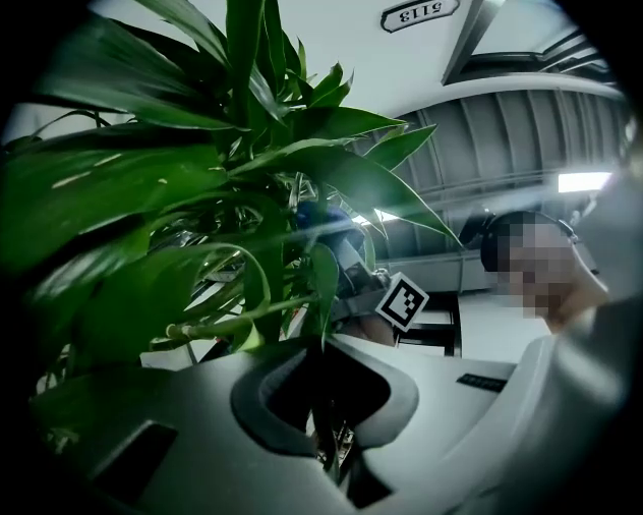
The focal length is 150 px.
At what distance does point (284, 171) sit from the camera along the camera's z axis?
185mm

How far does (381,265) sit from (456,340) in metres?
1.52

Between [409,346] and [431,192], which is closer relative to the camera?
[431,192]

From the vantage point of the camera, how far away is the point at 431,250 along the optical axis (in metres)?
1.94

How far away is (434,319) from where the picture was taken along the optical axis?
2044 millimetres

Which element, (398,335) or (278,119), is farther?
(398,335)

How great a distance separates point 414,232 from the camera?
1.93 m

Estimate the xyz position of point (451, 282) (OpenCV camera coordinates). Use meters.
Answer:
(1.804, 0.351, 1.758)

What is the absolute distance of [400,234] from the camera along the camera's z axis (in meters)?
2.06

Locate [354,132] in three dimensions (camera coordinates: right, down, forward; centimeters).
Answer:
(4.6, -17.3, 17.6)

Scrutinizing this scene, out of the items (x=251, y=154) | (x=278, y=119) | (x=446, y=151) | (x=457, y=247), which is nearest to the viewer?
(x=278, y=119)

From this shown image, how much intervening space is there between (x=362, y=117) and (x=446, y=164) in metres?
1.96

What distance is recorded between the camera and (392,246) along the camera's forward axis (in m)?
2.22

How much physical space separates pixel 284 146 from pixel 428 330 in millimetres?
2676

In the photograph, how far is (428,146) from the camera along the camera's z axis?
1281 millimetres

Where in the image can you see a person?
(531, 264)

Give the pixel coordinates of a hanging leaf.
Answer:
(323,291)

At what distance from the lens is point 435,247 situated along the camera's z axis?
1.88 m

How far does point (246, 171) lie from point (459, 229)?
237.1 cm
